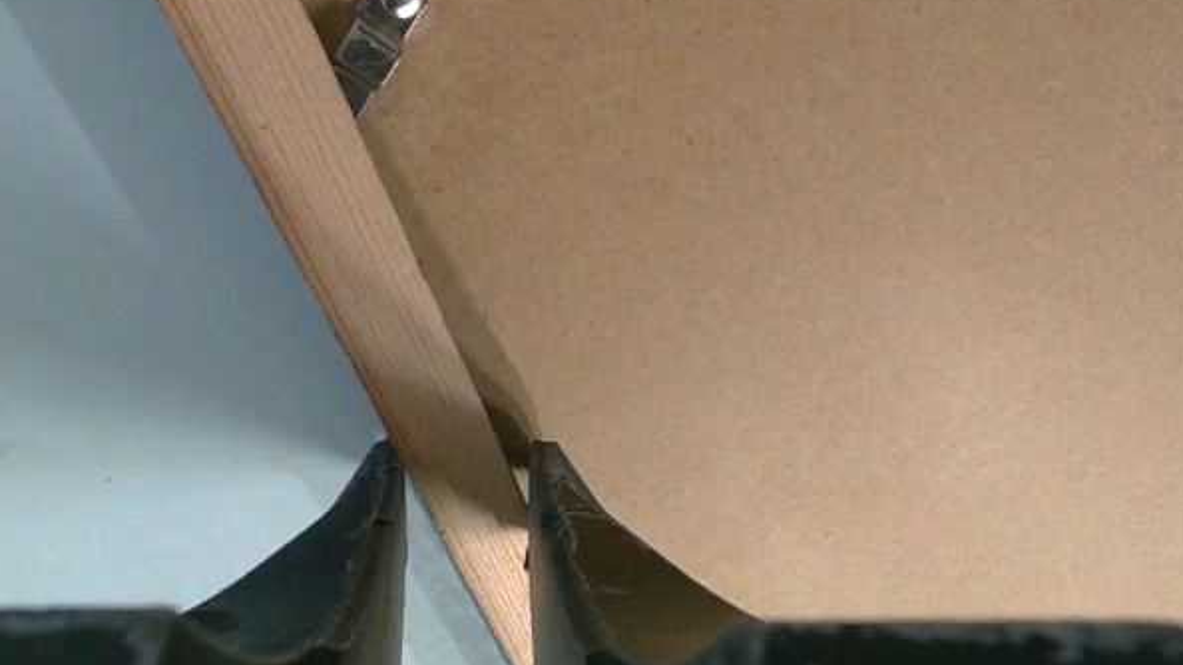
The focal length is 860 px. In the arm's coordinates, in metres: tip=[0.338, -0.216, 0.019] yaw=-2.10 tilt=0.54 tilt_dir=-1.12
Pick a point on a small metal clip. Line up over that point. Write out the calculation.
Small metal clip: at (393, 4)
Going straight down, the gripper lands at: (465, 448)
Offset right in the image ≈ -0.011 m
Offset up in the image ≈ 0.075 m
Image right, in the arm's axes = (cos(yaw), sin(yaw)) = (cos(-2.10), sin(-2.10)) = (-0.505, -0.863)
Image up, in the arm's axes = (-sin(yaw), cos(yaw)) = (0.863, -0.505)
Move = offset right * image right + offset up * image up = -0.011 * (-0.505, -0.863) + 0.075 * (0.863, -0.505) = (0.070, -0.028) m
New position = tip + move = (0.338, -0.216) + (0.070, -0.028) = (0.408, -0.244) m
Distance to move = sqrt(0.070^2 + (-0.028)^2) = 0.075 m
Lined up to begin with (within 0.02 m)? 0.075 >= 0.02, so no
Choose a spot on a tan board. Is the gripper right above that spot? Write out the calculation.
Tan board: at (849, 144)
Going straight down, the gripper lands at: (465, 448)
Offset right in the image ≈ 0.068 m
Offset up in the image ≈ 0.052 m
Image right, in the arm's axes = (cos(yaw), sin(yaw)) = (cos(-2.10), sin(-2.10)) = (-0.505, -0.863)
Image up, in the arm's axes = (-sin(yaw), cos(yaw)) = (0.863, -0.505)
Move = offset right * image right + offset up * image up = 0.068 * (-0.505, -0.863) + 0.052 * (0.863, -0.505) = (0.011, -0.085) m
New position = tip + move = (0.338, -0.216) + (0.011, -0.085) = (0.349, -0.301) m
Distance to move = sqrt(0.011^2 + (-0.085)^2) = 0.086 m
Lined up (within 0.02 m)? 0.086 >= 0.02, so no
